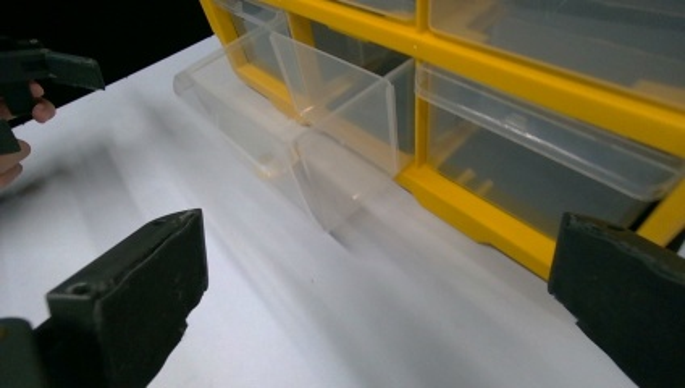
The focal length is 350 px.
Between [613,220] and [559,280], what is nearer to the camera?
[559,280]

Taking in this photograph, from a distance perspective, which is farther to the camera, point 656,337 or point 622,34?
point 622,34

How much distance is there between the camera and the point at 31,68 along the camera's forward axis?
0.908 feet

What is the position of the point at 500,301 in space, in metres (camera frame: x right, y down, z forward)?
(0.090, 0.062, 0.200)

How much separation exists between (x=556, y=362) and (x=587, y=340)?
0.021m

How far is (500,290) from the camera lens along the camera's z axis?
0.205 m

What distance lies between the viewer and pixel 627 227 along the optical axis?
0.152 m

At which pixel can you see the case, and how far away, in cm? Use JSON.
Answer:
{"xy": [517, 73], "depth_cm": 14.3}

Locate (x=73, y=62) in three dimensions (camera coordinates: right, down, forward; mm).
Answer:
(-217, -106, 281)

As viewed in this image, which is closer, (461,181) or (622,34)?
(622,34)

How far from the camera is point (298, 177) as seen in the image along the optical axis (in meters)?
0.178

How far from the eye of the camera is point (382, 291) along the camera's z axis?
217 millimetres

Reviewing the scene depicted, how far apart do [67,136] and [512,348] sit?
1.565 ft

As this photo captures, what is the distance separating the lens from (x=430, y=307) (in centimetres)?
20.5

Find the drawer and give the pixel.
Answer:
(299, 122)

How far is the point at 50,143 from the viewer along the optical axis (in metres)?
0.392

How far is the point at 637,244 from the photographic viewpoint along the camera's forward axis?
6.7 centimetres

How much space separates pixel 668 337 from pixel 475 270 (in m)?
0.158

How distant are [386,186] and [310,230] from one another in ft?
0.220
